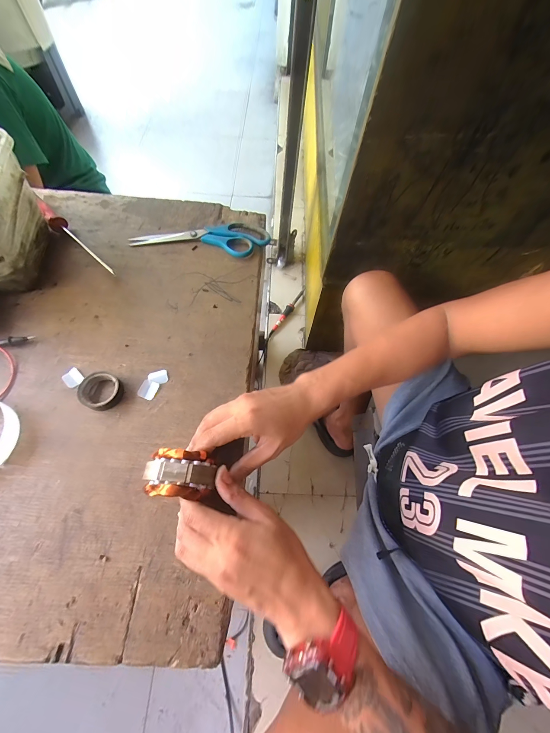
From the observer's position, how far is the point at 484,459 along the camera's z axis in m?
0.283

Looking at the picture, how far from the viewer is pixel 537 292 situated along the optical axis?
0.874ft

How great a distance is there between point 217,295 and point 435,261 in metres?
0.460

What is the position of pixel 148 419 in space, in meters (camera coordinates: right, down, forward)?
(-0.158, 0.067, 0.343)

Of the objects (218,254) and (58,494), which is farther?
(218,254)

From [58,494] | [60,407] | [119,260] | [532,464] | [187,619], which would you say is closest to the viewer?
[532,464]

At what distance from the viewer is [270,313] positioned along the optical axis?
102.1 centimetres

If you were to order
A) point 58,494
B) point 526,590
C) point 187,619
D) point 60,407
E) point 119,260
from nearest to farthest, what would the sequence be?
point 526,590 → point 187,619 → point 58,494 → point 60,407 → point 119,260

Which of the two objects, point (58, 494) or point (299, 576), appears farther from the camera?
point (58, 494)

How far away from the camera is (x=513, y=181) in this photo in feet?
1.388

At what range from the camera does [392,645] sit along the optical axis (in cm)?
32.1

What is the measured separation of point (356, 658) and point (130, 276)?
52.7 centimetres

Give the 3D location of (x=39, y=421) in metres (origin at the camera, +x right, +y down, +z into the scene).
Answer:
(-0.287, 0.067, 0.334)

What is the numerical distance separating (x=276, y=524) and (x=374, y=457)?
257 mm

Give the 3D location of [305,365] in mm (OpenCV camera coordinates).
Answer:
(102, -4, 904)

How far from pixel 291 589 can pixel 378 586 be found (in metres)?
0.215

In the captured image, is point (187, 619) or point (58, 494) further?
point (58, 494)

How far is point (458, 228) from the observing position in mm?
503

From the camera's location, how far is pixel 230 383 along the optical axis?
1.203ft

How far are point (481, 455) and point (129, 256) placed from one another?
561 mm

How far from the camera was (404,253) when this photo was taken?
0.554 m

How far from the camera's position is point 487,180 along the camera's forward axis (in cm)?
42.4

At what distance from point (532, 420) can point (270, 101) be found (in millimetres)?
2831
